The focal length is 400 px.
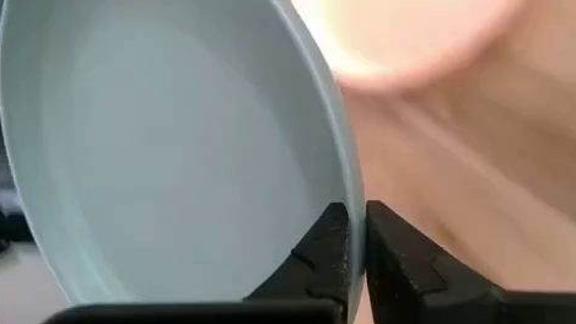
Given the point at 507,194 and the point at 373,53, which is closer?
the point at 507,194

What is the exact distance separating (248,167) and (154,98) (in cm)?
4.8

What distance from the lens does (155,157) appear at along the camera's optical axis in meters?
0.162

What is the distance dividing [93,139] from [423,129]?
17.9cm

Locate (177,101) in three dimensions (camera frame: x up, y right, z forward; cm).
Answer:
(2.2, -4.0, 14.9)

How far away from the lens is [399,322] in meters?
0.069

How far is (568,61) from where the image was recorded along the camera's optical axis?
7.15 inches

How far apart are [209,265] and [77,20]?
109 millimetres

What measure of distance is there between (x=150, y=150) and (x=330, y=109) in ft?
0.301

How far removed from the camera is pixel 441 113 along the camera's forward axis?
23.3cm

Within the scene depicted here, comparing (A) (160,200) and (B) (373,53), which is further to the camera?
(B) (373,53)

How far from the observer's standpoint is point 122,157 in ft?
0.566

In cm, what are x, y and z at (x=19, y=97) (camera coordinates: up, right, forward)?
(2.9, -11.9, 18.6)

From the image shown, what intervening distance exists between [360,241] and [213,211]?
74mm

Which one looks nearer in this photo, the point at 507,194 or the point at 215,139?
the point at 215,139

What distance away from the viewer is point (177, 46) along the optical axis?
143mm

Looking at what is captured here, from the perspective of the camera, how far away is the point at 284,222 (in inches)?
5.25

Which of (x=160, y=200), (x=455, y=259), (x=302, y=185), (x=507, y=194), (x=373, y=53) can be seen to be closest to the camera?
(x=455, y=259)

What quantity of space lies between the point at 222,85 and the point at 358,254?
0.247 ft

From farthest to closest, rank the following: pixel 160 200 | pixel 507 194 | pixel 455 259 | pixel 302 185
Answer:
pixel 507 194 > pixel 160 200 > pixel 302 185 > pixel 455 259

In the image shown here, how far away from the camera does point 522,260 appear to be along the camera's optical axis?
0.641 ft

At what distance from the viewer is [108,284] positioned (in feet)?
0.624

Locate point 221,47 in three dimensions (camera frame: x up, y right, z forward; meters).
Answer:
(0.038, -0.021, 0.132)
